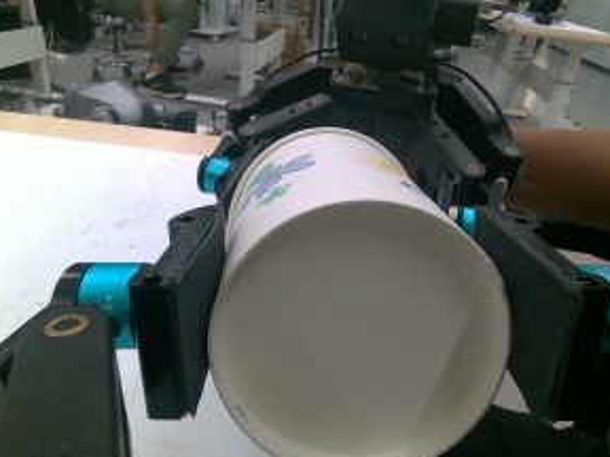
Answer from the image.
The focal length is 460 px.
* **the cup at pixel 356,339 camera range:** 8cm.
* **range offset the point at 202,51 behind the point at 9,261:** 354cm.
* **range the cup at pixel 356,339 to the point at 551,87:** 298cm.
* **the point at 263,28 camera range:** 294cm.
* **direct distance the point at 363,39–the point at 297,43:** 321cm.
